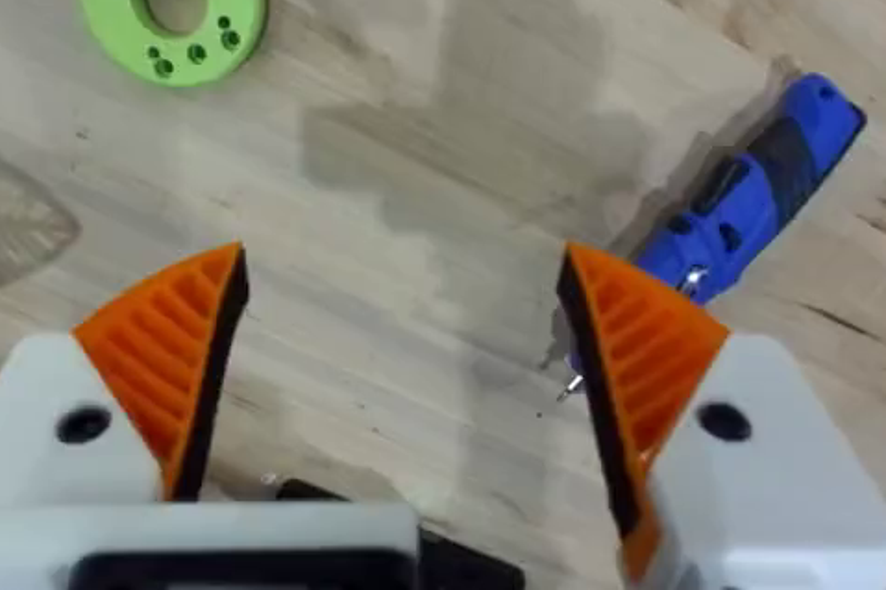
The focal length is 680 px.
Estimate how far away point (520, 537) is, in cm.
50.4
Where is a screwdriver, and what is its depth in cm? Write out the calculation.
Pixel: (750, 202)
Endpoints: (719, 160), (787, 223)
Span in pixels = √((787 - 719)² + (223 - 160)²) = 93 px
True span ≈ 4.9 cm
Distance from the camera = focal length · true span / span in pixels = 680 · 4.9 / 93 = 35.8 cm
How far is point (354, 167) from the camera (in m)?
0.390
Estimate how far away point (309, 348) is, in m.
0.440
